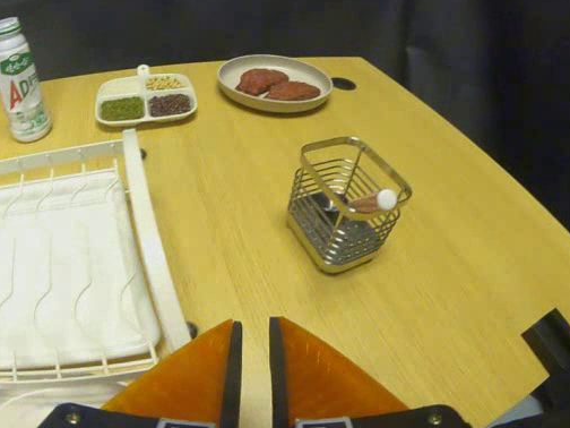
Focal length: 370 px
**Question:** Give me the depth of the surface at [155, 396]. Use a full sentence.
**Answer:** The camera is separated from the surface at [155, 396] by 8.9 centimeters.

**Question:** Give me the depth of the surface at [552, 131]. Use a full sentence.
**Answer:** The camera is separated from the surface at [552, 131] by 73.1 centimeters.

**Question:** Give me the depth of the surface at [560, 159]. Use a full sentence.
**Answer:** The camera is separated from the surface at [560, 159] by 73.8 centimeters.

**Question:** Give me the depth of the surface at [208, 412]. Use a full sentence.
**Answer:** The camera is separated from the surface at [208, 412] by 8.4 centimeters.

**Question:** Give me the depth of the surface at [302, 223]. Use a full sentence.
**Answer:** The camera is separated from the surface at [302, 223] by 36.2 centimeters.

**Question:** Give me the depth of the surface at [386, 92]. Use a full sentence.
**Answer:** The camera is separated from the surface at [386, 92] by 71.5 centimeters.

